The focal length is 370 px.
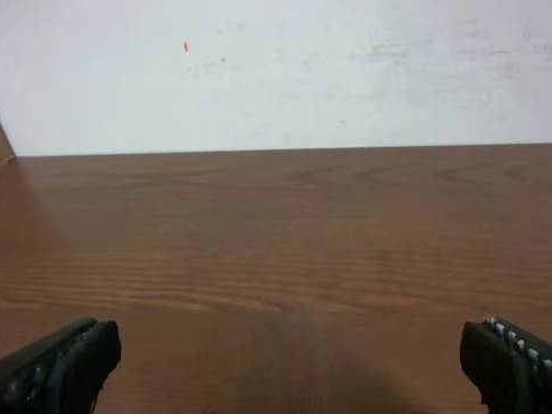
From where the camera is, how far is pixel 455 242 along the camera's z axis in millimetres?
381

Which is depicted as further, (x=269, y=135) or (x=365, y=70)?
(x=269, y=135)

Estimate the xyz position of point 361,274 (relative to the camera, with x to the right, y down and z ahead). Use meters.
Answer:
(0.082, 0.064, 0.352)

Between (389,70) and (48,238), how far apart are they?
50.2 cm

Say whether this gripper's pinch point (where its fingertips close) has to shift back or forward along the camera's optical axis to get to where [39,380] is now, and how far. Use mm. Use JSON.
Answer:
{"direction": "back", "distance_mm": 24}

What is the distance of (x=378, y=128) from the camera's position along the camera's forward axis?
58.6 cm

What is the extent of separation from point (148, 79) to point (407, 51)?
390 millimetres

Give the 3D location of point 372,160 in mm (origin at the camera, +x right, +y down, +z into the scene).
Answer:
(147, -71, 564)

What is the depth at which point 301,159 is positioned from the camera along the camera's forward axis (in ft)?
1.91

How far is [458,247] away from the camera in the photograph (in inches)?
14.70

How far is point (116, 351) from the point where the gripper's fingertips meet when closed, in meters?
0.05

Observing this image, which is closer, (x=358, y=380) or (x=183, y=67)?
(x=358, y=380)

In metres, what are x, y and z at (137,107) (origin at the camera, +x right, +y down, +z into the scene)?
(-0.222, -0.160, 0.611)

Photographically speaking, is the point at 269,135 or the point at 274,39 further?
the point at 269,135

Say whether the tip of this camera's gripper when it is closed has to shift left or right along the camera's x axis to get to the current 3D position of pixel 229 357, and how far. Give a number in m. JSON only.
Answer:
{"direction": "left", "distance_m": 0.039}

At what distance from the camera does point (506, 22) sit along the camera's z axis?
49.0cm

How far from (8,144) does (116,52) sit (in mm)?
273

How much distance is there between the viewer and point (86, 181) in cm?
57.6

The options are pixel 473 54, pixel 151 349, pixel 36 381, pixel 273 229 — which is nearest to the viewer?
pixel 36 381

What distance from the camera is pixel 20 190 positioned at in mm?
567

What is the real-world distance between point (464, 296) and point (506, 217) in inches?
5.82

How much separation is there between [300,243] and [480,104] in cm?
37.4

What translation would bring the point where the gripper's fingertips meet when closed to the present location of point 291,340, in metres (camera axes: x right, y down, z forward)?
(0.009, 0.072, 0.200)

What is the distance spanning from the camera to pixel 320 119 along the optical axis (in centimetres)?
58.8

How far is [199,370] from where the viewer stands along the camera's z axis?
11.01 inches

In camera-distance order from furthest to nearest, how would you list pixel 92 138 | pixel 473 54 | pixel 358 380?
pixel 92 138 > pixel 473 54 > pixel 358 380

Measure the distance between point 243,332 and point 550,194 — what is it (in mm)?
409
